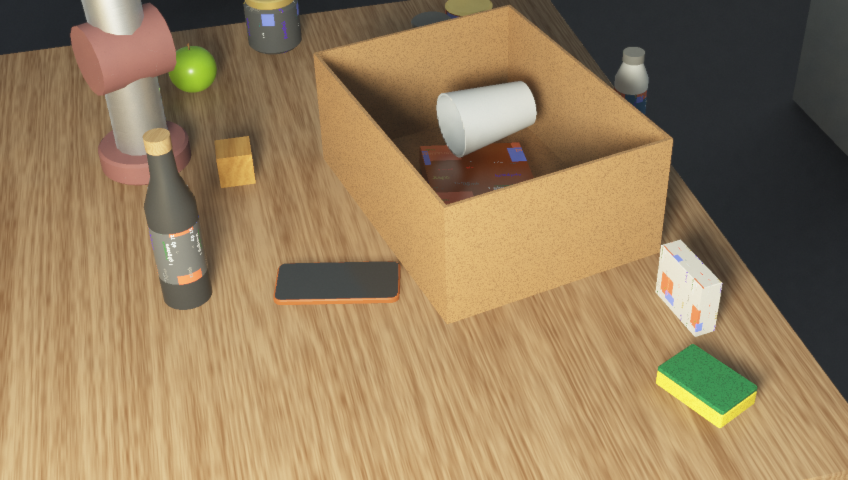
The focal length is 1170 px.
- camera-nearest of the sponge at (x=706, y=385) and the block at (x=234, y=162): The sponge
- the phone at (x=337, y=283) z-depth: 1.44 meters
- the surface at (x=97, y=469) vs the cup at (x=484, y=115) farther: The cup at (x=484, y=115)
